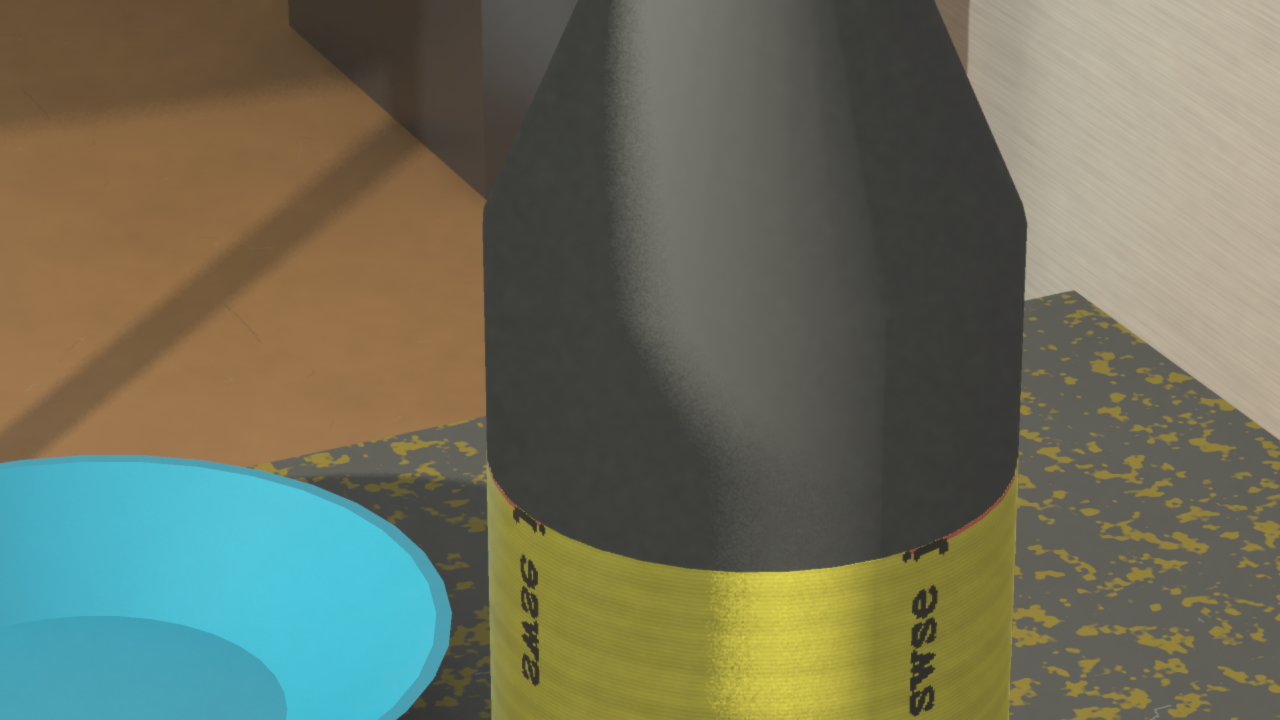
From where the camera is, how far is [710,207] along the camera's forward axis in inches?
22.71

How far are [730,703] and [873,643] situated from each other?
2.1 centimetres

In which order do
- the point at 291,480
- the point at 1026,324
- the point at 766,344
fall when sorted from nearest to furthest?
the point at 766,344 < the point at 291,480 < the point at 1026,324

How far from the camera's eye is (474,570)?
90.8 centimetres

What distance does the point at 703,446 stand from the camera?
23.04 inches

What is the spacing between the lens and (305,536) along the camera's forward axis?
88.2 cm

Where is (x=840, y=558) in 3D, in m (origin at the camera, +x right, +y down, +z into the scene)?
(0.027, 0.027, 0.593)

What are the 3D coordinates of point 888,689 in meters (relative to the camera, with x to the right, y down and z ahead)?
(0.034, 0.046, 0.606)

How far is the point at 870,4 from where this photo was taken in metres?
0.580

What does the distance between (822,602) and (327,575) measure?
0.291 metres

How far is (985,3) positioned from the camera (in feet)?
7.360

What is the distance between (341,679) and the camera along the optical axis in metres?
0.847

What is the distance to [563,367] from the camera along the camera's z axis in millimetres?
591

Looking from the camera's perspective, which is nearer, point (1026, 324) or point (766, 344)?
point (766, 344)

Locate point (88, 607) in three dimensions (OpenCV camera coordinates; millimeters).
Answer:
(-111, 50, 884)

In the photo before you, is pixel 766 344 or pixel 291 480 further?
pixel 291 480

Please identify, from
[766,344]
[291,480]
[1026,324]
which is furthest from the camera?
[1026,324]

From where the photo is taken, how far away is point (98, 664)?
865 mm

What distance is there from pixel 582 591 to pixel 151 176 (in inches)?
83.43

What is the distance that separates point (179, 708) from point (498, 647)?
23.3cm

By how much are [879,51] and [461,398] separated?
1.842 m

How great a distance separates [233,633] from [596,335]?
0.305 metres
